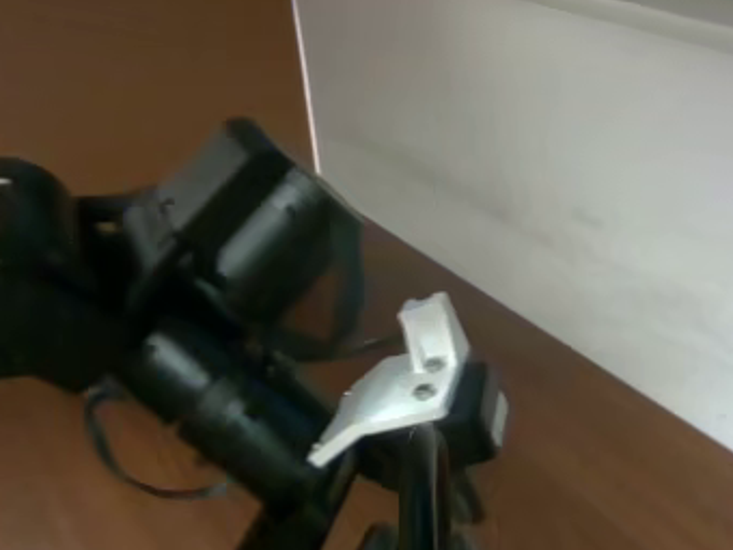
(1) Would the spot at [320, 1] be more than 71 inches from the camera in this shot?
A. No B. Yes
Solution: A
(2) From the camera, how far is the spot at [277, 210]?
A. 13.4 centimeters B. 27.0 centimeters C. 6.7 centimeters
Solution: B
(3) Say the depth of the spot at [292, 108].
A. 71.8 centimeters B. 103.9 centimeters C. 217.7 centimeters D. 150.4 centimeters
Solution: B
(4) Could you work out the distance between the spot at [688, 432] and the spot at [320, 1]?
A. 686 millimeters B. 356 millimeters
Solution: A
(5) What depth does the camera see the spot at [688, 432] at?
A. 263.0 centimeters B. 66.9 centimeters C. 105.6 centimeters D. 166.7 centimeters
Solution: B
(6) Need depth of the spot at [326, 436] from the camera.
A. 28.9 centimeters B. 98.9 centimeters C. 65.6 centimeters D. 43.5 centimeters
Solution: A
